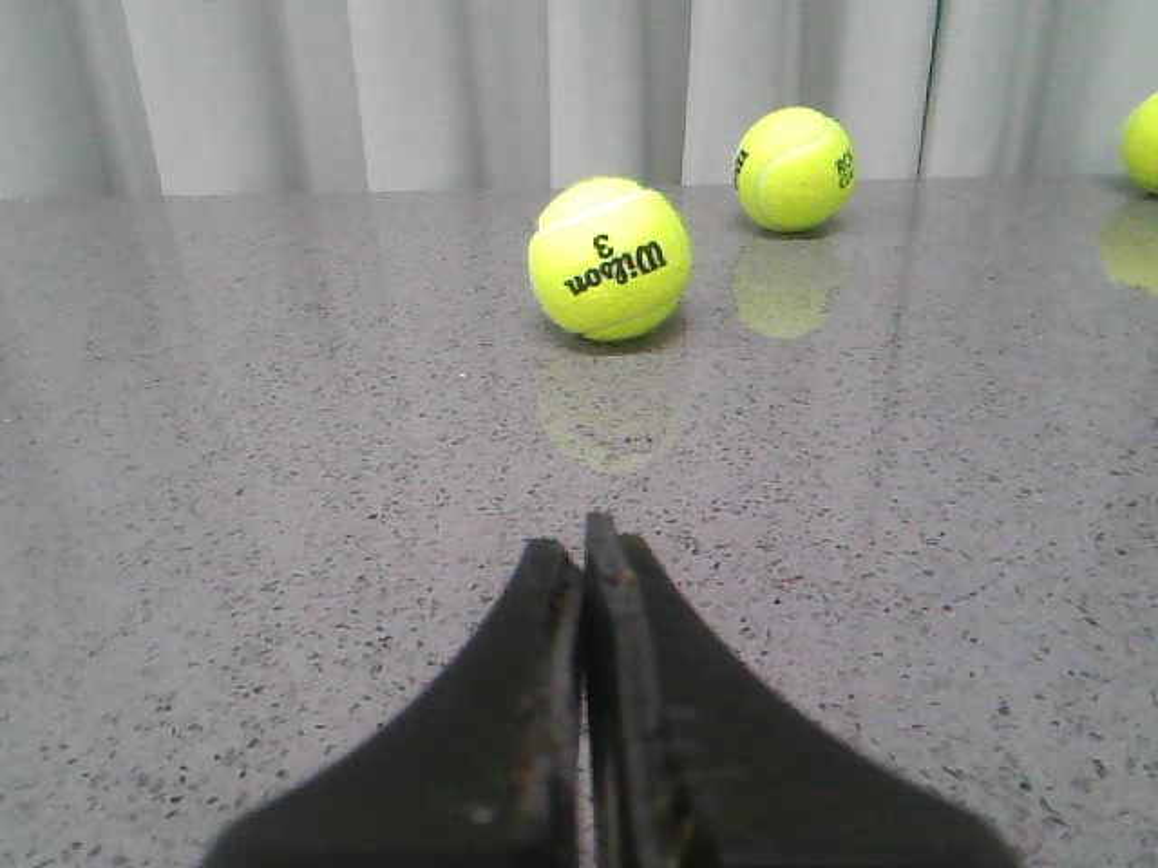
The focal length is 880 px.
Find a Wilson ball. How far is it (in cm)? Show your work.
Position in the image: (610, 259)
Endpoints: (529, 259), (692, 259)
Size in pixels = 692 - 529 = 163 px
Actual size ≈ 6.9 cm
Depth = focal length × actual size / size in pixels = 880 × 6.9 / 163 = 37.3 cm
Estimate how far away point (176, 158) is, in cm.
66.8
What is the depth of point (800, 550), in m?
0.250
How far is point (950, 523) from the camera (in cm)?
25.8
